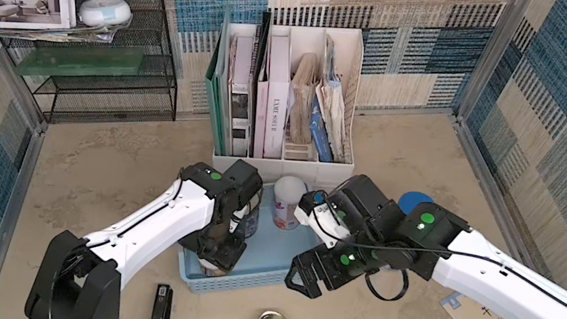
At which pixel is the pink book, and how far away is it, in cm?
(272, 109), 97.7 cm
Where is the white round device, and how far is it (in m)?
(101, 12), 0.869 m
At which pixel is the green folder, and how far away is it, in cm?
(217, 78), 86.7 cm
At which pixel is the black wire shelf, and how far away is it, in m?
(115, 61), 1.048 m
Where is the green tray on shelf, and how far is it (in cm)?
(98, 61), 104.1 cm
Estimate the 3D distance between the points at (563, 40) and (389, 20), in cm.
34.7
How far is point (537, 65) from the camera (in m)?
0.964
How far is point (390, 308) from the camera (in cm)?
89.6
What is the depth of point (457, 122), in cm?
124.3
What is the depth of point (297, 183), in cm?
94.6
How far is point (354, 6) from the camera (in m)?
1.028
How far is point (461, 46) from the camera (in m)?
1.117
